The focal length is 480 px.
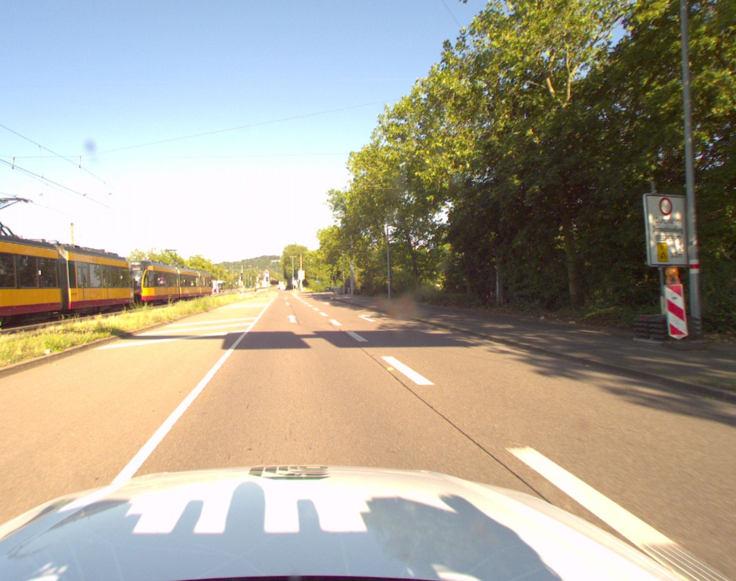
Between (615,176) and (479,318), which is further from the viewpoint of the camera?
(479,318)

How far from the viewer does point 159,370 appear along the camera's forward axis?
26.9ft

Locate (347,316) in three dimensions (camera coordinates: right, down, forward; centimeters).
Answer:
(-129, 134, 2502)

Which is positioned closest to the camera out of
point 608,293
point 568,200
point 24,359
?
point 24,359

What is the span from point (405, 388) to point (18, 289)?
17.6 meters

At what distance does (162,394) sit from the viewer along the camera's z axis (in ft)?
20.8

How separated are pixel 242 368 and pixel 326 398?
2817 millimetres

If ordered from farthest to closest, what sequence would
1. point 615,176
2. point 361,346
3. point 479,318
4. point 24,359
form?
point 479,318
point 615,176
point 361,346
point 24,359

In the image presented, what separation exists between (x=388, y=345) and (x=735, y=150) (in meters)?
8.80

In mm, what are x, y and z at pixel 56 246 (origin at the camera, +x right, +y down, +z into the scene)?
(-15062, -2105, 21007)

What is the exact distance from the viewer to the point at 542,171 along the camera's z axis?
1508 cm

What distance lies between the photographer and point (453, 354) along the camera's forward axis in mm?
11236

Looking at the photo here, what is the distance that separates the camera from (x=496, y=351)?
11821 mm

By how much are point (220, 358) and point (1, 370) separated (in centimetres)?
400

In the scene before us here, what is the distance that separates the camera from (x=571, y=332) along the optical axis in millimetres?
14580

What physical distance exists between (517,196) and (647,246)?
6.38 metres

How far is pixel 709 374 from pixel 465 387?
3702mm

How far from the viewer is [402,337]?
48.7ft

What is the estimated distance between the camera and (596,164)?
15.0 m

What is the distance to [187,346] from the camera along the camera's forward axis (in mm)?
11694

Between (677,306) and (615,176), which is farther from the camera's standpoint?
(615,176)

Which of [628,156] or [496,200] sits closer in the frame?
[628,156]

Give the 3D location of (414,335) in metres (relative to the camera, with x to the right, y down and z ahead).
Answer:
(1.29, 1.37, 15.49)
